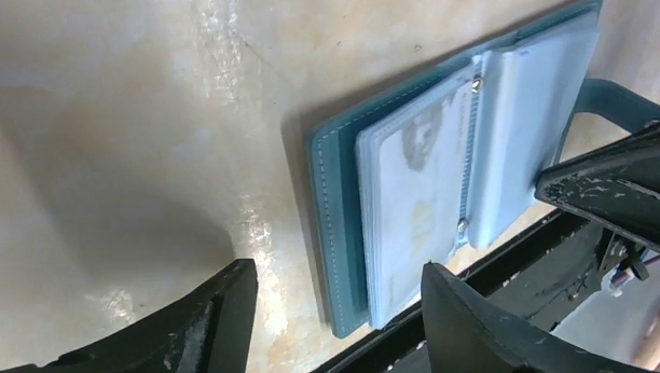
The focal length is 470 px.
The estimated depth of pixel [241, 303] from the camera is 12.6 centimeters.
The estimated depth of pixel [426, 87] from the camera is 16.2 centimeters.
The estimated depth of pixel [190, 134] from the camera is 12.3 centimeters.
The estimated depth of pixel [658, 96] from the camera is 31.4 centimeters.
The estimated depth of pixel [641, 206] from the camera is 21.6 centimeters.
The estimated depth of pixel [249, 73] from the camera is 12.6 centimeters.
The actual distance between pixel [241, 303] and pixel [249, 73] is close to 6.2 centimeters.
